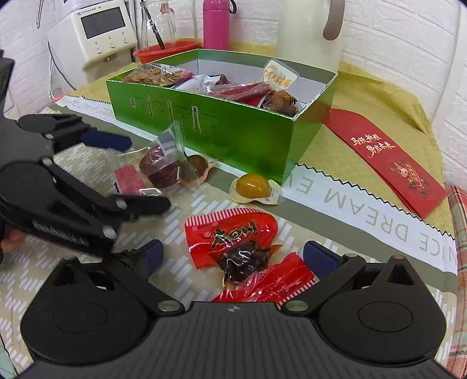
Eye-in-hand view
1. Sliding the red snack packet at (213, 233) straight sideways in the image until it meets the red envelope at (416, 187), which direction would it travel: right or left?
right
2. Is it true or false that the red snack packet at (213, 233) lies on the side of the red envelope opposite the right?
true
